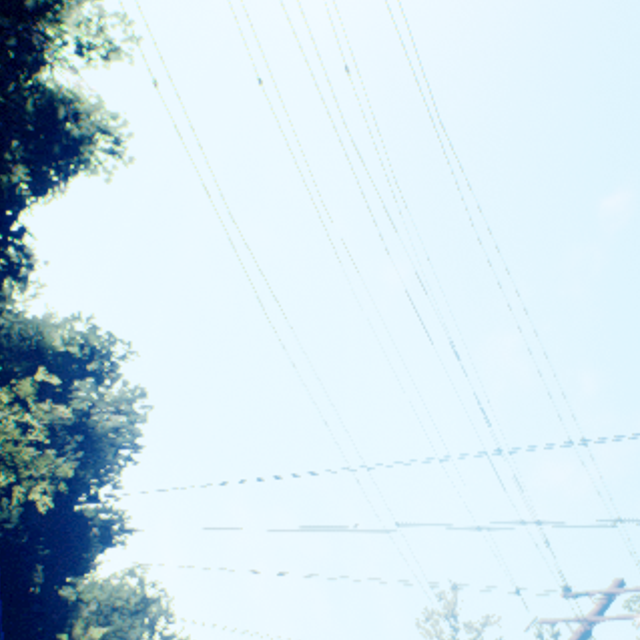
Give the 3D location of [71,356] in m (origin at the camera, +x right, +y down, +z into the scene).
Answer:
(-26.49, 5.22, 78.57)

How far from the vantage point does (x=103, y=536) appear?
7200 centimetres

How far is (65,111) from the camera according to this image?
62076 mm

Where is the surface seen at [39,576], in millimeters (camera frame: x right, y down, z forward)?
(-25669, 24776, 62800)

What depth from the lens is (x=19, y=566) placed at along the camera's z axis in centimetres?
5579

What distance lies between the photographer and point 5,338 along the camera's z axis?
7497cm

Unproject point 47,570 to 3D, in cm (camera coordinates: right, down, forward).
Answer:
(-2487, 2416, 6263)

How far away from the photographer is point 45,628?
6274 cm

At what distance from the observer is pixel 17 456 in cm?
4954

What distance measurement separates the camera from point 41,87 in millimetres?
62171

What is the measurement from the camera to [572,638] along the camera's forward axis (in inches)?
362

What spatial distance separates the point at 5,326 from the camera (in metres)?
81.9
